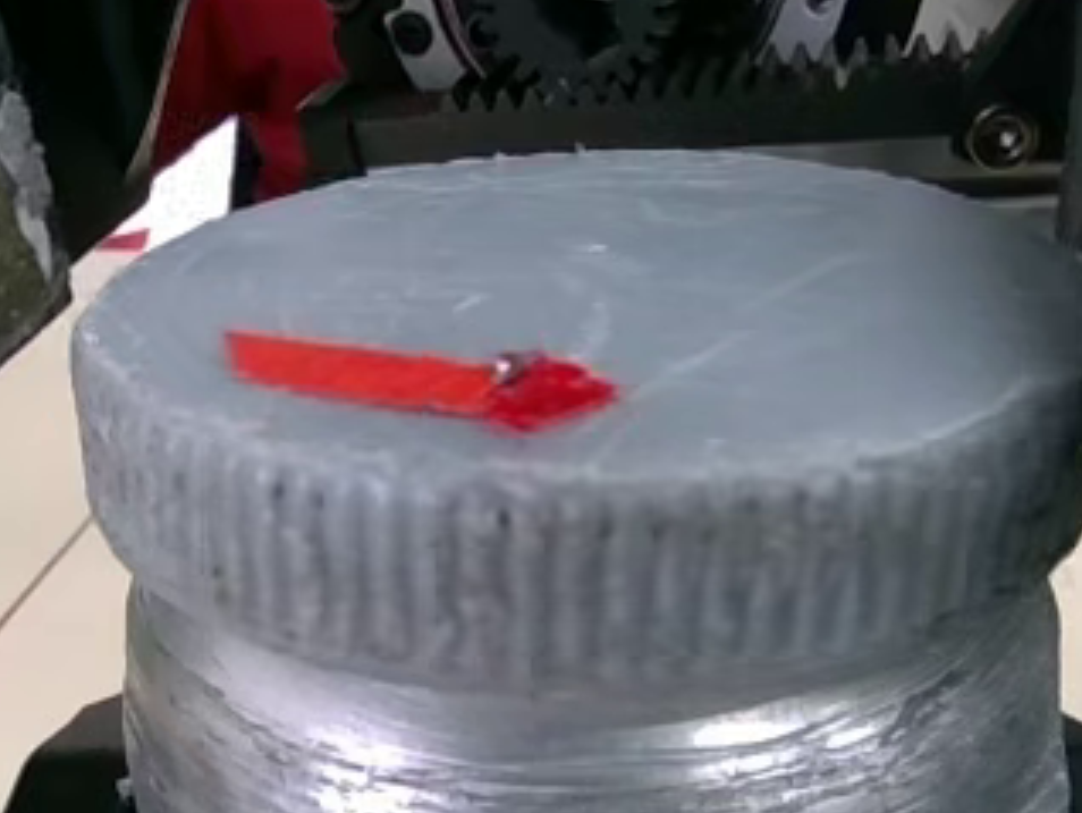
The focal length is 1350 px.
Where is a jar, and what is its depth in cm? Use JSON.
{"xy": [600, 763], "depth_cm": 5.6}
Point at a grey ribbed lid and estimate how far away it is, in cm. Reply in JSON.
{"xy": [280, 518], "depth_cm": 5.4}
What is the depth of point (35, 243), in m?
0.093
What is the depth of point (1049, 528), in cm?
5.6
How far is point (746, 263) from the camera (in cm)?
6.5
